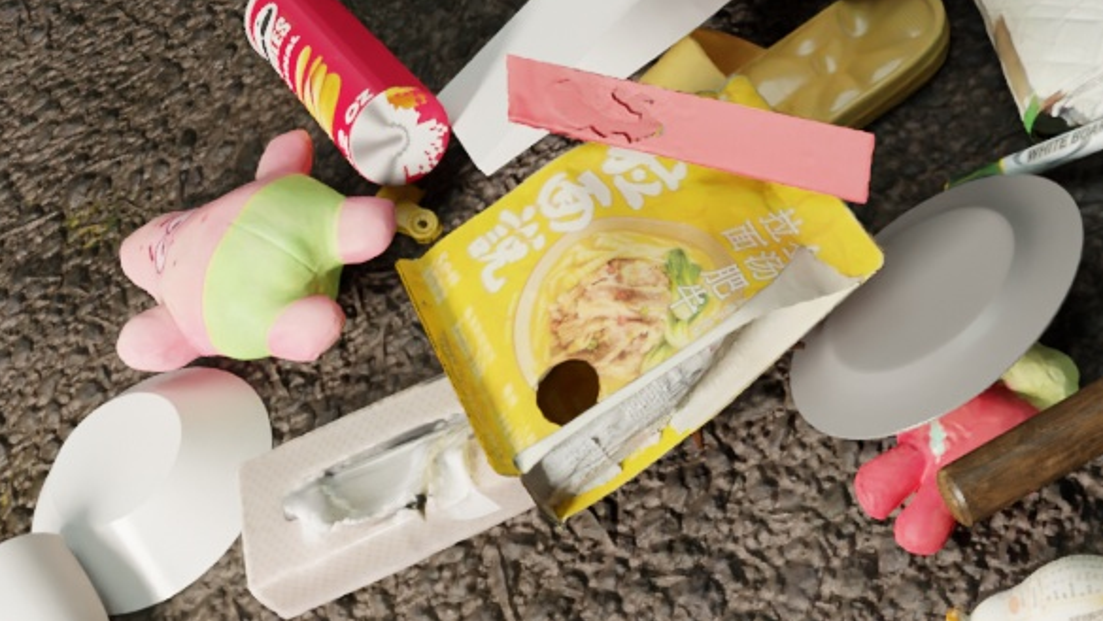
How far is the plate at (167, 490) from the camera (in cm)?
107.4
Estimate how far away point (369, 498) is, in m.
0.943
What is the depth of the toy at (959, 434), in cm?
86.5
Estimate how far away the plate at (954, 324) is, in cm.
89.9
